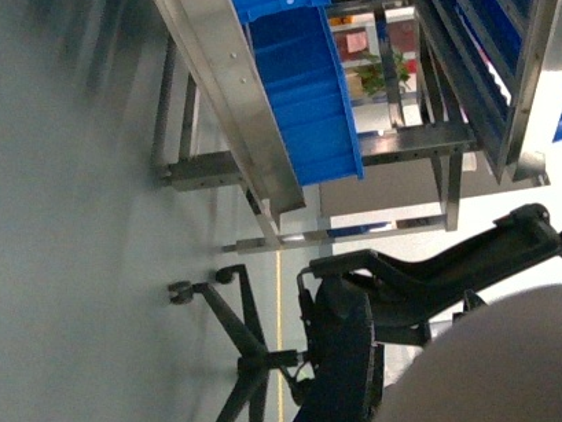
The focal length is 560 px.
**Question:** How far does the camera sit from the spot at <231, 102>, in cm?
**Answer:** 99.2

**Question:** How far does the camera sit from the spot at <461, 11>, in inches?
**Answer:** 49.1

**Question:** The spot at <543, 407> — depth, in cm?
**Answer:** 6.2

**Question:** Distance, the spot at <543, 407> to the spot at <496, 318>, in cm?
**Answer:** 1.4

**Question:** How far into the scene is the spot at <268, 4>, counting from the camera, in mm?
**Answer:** 833

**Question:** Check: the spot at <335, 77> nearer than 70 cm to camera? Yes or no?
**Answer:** no

